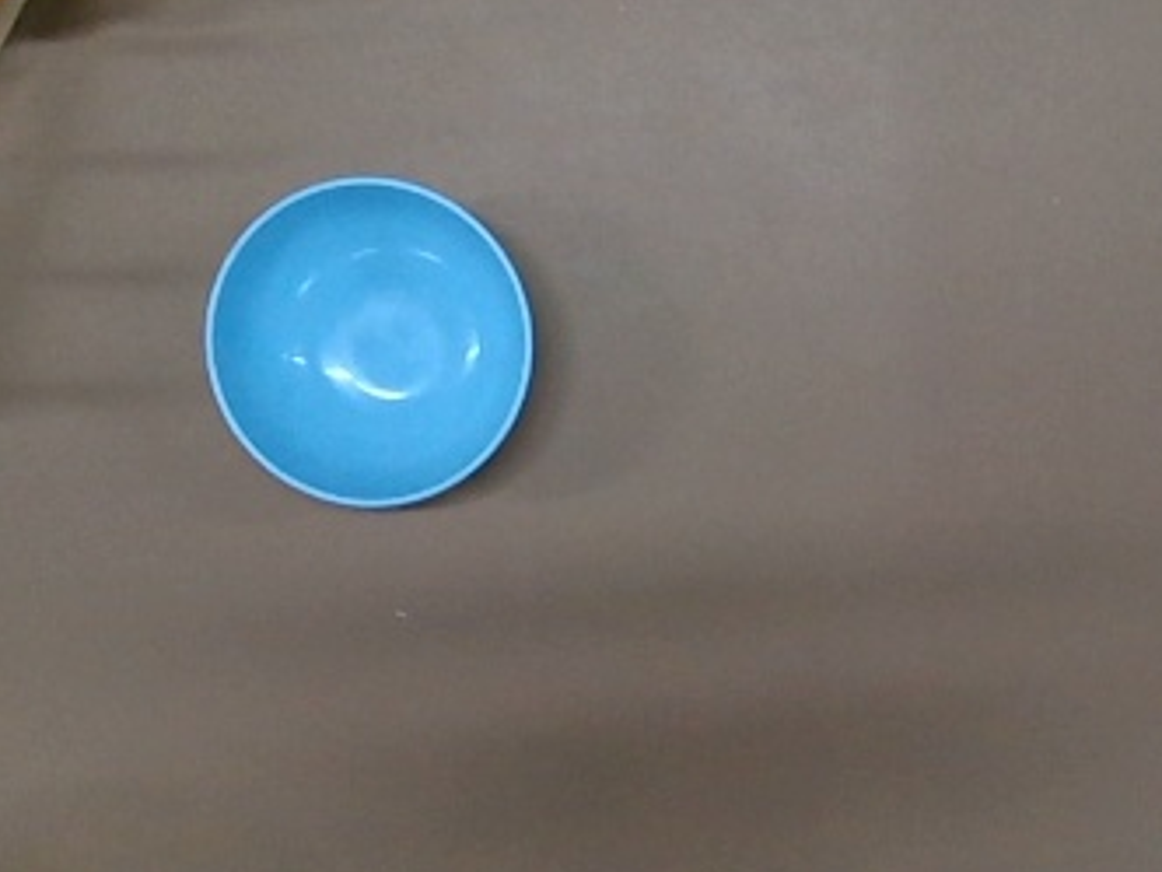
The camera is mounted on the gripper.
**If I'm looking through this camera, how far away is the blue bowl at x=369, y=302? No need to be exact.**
around 23 inches

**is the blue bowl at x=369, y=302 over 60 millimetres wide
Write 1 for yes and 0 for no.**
1

